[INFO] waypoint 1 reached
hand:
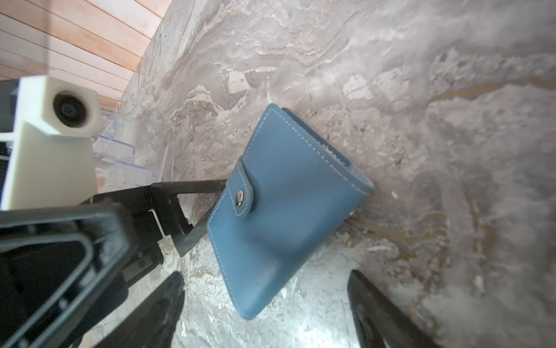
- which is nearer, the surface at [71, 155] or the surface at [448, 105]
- the surface at [448, 105]
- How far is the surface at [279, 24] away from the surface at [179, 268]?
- 25 centimetres
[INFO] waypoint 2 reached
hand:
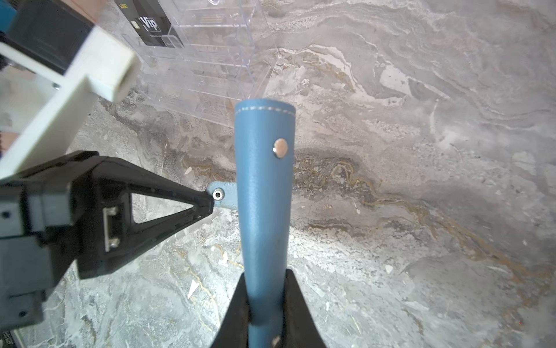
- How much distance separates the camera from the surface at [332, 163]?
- 19 centimetres
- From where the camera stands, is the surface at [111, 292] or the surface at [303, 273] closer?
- the surface at [303, 273]
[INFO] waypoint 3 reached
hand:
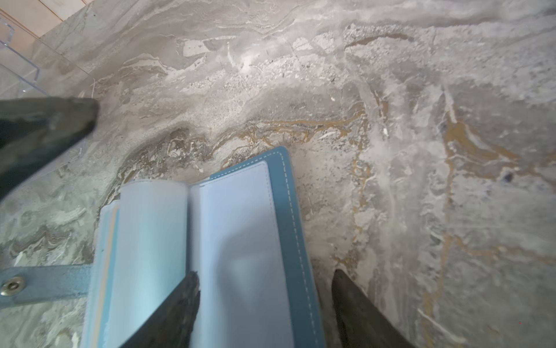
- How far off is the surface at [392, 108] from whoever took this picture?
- 11 centimetres
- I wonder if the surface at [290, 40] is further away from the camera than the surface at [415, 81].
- yep
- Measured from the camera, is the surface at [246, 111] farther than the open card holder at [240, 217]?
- yep
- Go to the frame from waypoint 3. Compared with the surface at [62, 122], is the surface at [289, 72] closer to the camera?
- nope
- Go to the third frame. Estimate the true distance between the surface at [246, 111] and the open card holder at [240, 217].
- 8 centimetres
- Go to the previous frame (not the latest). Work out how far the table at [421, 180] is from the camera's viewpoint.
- 16 centimetres
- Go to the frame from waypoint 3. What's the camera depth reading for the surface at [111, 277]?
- 12 centimetres
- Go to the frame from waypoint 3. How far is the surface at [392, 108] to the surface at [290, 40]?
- 9 centimetres
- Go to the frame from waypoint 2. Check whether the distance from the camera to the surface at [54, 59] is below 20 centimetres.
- yep
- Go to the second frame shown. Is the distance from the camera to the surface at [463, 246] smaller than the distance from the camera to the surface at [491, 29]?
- yep
